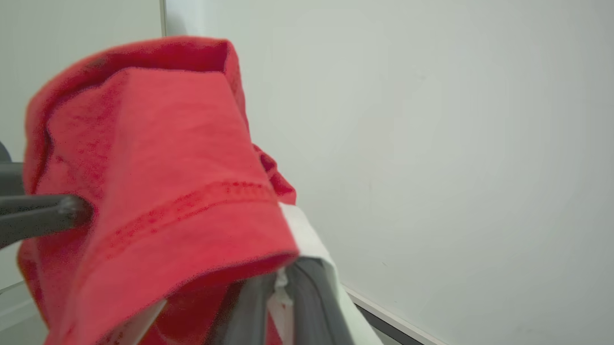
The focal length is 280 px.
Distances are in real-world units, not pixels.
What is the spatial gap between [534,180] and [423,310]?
360 mm

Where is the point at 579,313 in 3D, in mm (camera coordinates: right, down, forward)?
(452, 232, 447)

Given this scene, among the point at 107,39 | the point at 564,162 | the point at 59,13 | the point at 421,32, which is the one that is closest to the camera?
the point at 564,162

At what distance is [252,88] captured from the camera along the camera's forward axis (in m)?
0.807

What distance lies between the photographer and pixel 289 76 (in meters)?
0.715

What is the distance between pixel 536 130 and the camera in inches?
17.48

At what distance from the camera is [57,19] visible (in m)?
0.606

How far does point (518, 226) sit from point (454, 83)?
0.267 m

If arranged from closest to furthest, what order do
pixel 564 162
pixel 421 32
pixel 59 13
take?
pixel 564 162, pixel 421 32, pixel 59 13

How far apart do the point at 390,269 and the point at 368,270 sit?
0.063 meters

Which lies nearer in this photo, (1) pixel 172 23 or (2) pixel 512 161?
(2) pixel 512 161

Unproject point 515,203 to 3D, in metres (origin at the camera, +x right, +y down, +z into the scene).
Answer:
(0.347, 0.053, 0.479)

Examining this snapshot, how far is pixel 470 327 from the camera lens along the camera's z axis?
0.566 meters

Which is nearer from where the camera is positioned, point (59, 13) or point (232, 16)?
point (59, 13)

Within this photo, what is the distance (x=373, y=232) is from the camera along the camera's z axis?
2.173ft

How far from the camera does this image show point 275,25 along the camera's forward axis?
0.707m

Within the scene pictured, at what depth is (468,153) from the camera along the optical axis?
50.8 centimetres

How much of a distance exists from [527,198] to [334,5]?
1.668 ft

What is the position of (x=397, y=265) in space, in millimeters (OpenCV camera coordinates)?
(208, 217, 643)

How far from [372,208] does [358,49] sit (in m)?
0.342

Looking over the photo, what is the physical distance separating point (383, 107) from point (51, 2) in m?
0.777

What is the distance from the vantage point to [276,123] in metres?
0.779

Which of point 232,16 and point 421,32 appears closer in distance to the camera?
point 421,32
